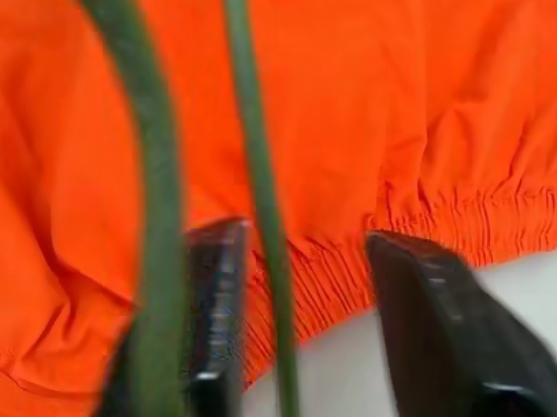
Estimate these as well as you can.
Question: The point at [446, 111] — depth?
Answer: 5.4in

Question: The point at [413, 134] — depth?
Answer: 5.1in

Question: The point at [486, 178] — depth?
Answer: 5.5in

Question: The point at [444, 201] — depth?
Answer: 5.4in

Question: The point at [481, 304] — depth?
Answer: 2.7in

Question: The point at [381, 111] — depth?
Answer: 5.0in

